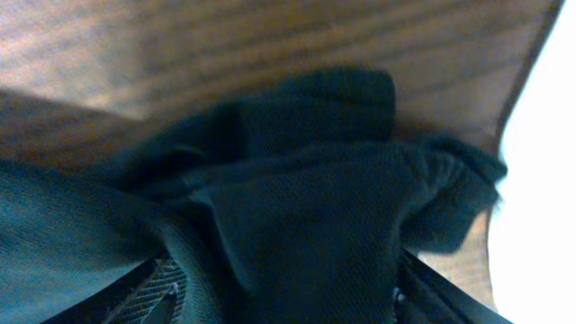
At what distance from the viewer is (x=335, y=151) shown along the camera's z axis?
3.18 inches

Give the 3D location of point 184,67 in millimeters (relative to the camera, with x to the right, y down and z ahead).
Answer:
(-29, -27, 83)

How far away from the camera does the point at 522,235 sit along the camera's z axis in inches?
3.80

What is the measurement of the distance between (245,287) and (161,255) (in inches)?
1.02

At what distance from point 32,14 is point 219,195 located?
70 mm

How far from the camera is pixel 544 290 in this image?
0.10m

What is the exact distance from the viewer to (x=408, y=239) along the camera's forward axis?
9.2 cm

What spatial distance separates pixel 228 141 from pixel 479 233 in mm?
94

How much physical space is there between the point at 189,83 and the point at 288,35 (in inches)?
1.24

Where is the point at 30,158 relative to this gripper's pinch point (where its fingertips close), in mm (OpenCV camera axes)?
(-85, -35, 1)

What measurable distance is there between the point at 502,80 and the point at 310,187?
0.06m

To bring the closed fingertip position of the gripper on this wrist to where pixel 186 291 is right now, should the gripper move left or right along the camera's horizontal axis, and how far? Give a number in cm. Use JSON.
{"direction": "left", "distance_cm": 2.6}

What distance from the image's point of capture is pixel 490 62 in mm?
80

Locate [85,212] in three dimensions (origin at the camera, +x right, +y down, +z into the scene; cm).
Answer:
(-5.6, 1.5, 8.1)

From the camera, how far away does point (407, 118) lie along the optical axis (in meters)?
0.09

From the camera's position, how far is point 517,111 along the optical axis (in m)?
0.08

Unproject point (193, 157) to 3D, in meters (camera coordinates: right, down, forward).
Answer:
(-0.028, -0.001, 0.089)

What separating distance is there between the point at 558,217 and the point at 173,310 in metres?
0.12

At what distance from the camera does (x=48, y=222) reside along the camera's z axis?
8.1 cm

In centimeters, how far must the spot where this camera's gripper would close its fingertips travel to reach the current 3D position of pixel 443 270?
6.4

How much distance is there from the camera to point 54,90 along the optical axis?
86mm
